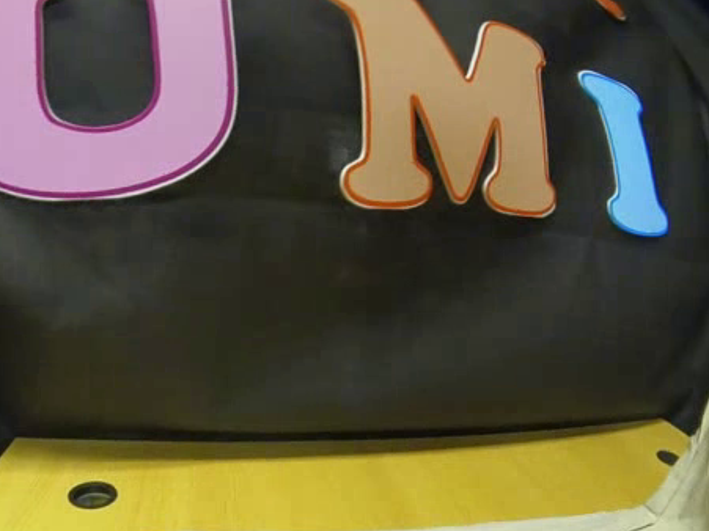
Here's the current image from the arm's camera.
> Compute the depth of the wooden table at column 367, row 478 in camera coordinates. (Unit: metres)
0.534 metres.
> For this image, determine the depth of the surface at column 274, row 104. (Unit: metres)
0.470 metres.
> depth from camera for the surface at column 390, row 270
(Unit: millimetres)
569 millimetres.
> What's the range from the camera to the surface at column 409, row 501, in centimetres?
49.5 centimetres.
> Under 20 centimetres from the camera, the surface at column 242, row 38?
No.
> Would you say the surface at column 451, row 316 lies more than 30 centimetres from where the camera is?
Yes.
